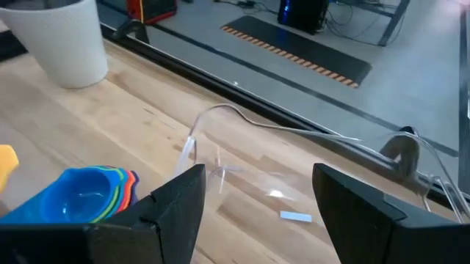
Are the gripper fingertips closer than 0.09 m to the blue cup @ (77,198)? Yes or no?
No.
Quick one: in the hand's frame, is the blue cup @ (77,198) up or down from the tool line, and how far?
Down: 0.092 m.
